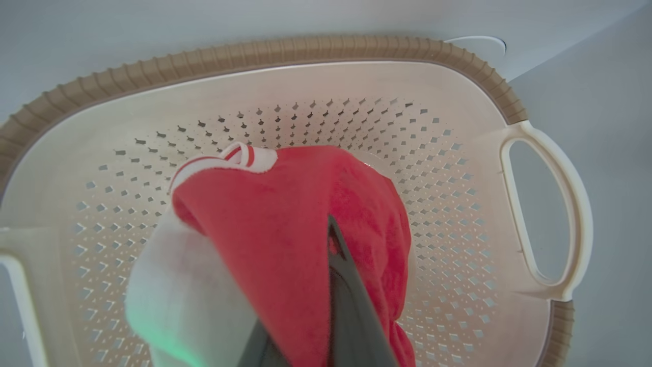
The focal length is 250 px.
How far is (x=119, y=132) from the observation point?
13.8 centimetres

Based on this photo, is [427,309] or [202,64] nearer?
[202,64]

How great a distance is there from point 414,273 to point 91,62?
27.4 cm

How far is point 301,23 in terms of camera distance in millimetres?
118

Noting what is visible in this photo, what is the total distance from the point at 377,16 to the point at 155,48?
0.107 metres

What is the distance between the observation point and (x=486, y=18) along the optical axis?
14.1 cm

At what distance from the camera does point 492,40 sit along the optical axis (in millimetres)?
168

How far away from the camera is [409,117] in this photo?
184 mm

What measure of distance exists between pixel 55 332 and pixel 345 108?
0.713 feet

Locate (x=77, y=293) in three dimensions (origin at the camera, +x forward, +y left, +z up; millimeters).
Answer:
(142, 150, -70)

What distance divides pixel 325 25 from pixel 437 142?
0.372 ft

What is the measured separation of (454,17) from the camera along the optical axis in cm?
13.5

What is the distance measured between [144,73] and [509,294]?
245 mm

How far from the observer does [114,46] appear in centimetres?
10.4

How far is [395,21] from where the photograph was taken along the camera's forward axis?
0.428 ft

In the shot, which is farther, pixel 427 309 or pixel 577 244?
pixel 427 309

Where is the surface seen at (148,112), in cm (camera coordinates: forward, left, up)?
(13.5, 9.7, 3.6)

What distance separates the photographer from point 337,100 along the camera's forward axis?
173mm

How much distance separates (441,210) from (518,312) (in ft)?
0.268

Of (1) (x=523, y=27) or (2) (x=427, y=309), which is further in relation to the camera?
(2) (x=427, y=309)

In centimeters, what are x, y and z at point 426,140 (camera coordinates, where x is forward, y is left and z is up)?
(18.9, -7.7, 2.7)

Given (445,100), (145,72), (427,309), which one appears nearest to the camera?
(145,72)

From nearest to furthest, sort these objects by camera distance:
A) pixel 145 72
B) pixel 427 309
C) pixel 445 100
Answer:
pixel 145 72 → pixel 445 100 → pixel 427 309
